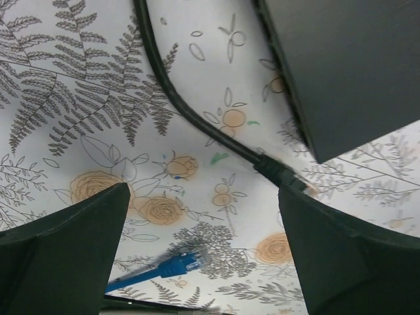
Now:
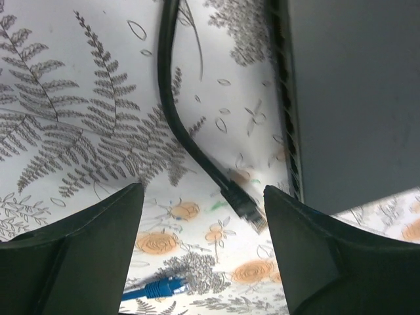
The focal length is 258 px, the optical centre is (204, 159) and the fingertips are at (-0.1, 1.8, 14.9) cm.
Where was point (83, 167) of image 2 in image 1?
[66, 119]
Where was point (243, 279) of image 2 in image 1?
[270, 258]
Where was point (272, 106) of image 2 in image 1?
[250, 21]
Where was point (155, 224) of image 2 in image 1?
[154, 186]
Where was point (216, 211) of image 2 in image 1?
[217, 166]
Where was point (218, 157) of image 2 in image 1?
[204, 96]
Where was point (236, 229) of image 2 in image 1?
[246, 190]
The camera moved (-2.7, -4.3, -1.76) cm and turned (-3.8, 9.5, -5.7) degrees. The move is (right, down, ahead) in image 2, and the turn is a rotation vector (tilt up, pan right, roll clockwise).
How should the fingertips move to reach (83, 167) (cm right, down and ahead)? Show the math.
In image 1: (66, 119)
Lens distortion: small
With the camera's turn undone = (66, 119) rotated by (3.8, -9.5, 5.7) degrees = (9, 78)
Disparity in y = 78 - 167 = -89 px
Pixels from centre = 78 - 159 = -81 px
Depth = (focal length * move down - pixels from centre * move ahead) / disparity = (258 * (-4.3) - (-81) * (-1.76)) / (-89) = (-1109.4 - 142.56) / (-89) = -1251.96 / (-89) = 14.1 cm
Right of the camera = (x - centre x) * depth / focal length = (83 - 204) * 14.1 / 258 = -6.6 cm
Down from the camera = (y - centre y) * depth / focal length = (167 - 159) * 14.1 / 258 = 0.4 cm
From the fingertips = (right, down, depth) - fingertips = (-6.6, 0.4, 14.1) - (-0.1, 1.8, 14.9) = (-6.5, -1.4, -0.8) cm
Is that point where the fingertips would close? no
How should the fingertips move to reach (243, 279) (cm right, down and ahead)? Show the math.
In image 1: (270, 258)
Lens distortion: small
With the camera's turn undone = (270, 258) rotated by (3.8, -9.5, 5.7) degrees = (216, 240)
Disparity in y = 240 - 279 = -39 px
Pixels from centre = 240 - 159 = 81 px
Depth = (focal length * move down - pixels from centre * move ahead) / disparity = (258 * (-4.3) - 81 * (-1.76)) / (-39) = (-1109.4 - (-142.56)) / (-39) = -966.84 / (-39) = 24.8 cm
Right of the camera = (x - centre x) * depth / focal length = (243 - 204) * 24.8 / 258 = 3.7 cm
Down from the camera = (y - centre y) * depth / focal length = (279 - 159) * 24.8 / 258 = 11.5 cm
From the fingertips = (right, down, depth) - fingertips = (3.7, 11.5, 24.8) - (-0.1, 1.8, 14.9) = (3.8, 9.7, 9.9) cm
Is that point where the fingertips would close? no
